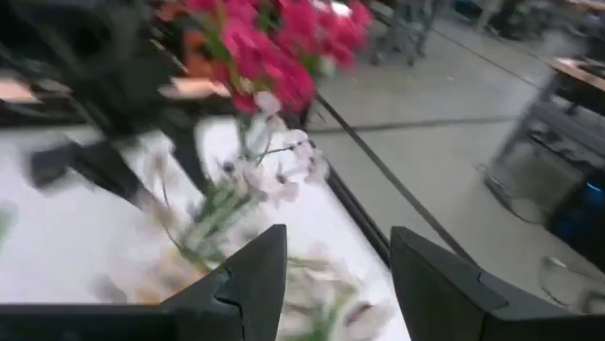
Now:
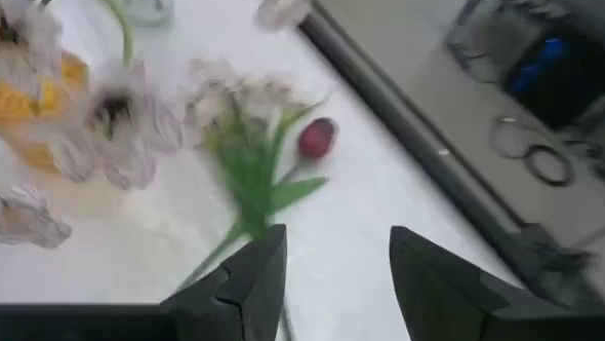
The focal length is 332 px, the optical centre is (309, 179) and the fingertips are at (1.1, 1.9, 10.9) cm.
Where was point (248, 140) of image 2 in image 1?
[310, 320]
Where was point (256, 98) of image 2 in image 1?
[317, 284]
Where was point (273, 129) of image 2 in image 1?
[327, 311]
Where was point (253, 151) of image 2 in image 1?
[313, 327]
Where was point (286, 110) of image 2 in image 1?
[337, 292]
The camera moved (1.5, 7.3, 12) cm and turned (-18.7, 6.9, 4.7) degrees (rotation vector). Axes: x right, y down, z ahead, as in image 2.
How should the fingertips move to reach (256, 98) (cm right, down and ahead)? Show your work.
In image 1: (317, 284)
Lens distortion: small
With the camera's turn undone = (317, 284) rotated by (18.7, -6.9, -4.7) degrees = (281, 173)
Shift in y = 173 - 98 = 75 px
Pixels from centre = 173 - 179 = -6 px
Depth = (focal length * move down - pixels from centre * move ahead) / shift = (332 * 7.3 - (-6) * 12) / 75 = (2423.6 - (-72)) / 75 = 2495.6 / 75 = 33.3 cm
Right of the camera = (x - centre x) * depth / focal length = (256 - 309) * 33.3 / 332 = -5.3 cm
Down from the camera = (y - centre y) * depth / focal length = (98 - 179) * 33.3 / 332 = -8.1 cm
From the fingertips = (right, down, depth) - fingertips = (-5.3, -8.1, 33.3) - (1.1, 1.9, 10.9) = (-6.4, -10.0, 22.4) cm
Between the fingers? no
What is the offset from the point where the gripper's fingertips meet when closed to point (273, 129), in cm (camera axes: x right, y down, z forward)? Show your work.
In image 1: (327, 311)
Lens distortion: small
With the camera's turn undone = (327, 311) rotated by (18.7, -6.9, -4.7) degrees = (293, 196)
Shift in y = 196 - 129 = 67 px
Pixels from centre = 196 - 179 = 17 px
Depth = (focal length * move down - pixels from centre * move ahead) / shift = (332 * 7.3 - 17 * 12) / 67 = (2423.6 - 204) / 67 = 2219.6 / 67 = 33.1 cm
Right of the camera = (x - centre x) * depth / focal length = (273 - 309) * 33.1 / 332 = -3.6 cm
Down from the camera = (y - centre y) * depth / focal length = (129 - 179) * 33.1 / 332 = -5.0 cm
From the fingertips = (right, down, depth) - fingertips = (-3.6, -5.0, 33.1) - (1.1, 1.9, 10.9) = (-4.7, -6.9, 22.2) cm
Between the fingers? no
